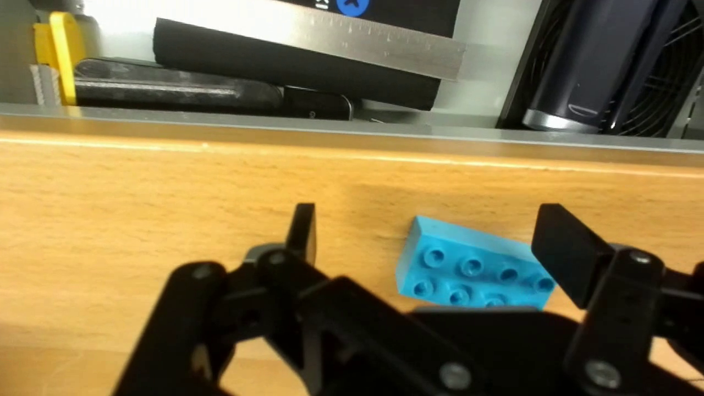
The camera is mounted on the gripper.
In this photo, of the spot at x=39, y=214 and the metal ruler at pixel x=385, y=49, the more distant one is the metal ruler at pixel x=385, y=49.
